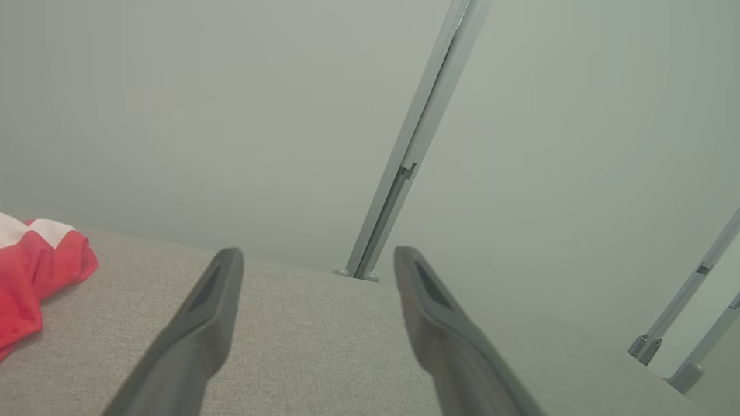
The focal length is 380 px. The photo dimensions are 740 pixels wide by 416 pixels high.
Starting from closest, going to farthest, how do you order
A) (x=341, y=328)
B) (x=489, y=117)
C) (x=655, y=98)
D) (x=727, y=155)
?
(x=341, y=328), (x=489, y=117), (x=655, y=98), (x=727, y=155)

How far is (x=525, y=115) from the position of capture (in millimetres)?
813

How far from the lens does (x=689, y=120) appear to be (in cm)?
93.3

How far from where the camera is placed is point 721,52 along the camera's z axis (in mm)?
893

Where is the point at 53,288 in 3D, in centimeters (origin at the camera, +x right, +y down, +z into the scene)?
(-23.2, 5.9, 24.7)

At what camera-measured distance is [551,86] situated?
806mm

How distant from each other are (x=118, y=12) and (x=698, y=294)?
59.31 inches

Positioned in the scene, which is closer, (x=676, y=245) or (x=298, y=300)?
(x=298, y=300)

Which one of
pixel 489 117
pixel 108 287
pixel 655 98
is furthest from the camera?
pixel 655 98

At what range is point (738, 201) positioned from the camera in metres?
1.07

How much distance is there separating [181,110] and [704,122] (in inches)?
44.44

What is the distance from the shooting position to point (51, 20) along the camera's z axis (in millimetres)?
498

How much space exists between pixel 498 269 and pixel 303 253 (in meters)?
0.47

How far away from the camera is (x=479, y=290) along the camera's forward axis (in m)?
0.94

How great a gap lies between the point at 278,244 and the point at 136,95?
356 mm

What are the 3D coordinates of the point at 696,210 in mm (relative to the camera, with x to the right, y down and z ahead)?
(831, 7, 1042)

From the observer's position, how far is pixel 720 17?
2.824ft

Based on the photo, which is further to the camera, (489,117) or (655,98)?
(655,98)

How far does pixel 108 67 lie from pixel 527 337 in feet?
2.38

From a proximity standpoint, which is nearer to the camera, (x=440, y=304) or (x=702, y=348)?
(x=440, y=304)

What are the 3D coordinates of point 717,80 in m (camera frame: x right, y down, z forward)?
(0.769, -0.283, 0.915)

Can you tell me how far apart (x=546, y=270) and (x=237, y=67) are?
0.84 metres

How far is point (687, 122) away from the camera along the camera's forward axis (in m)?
0.93
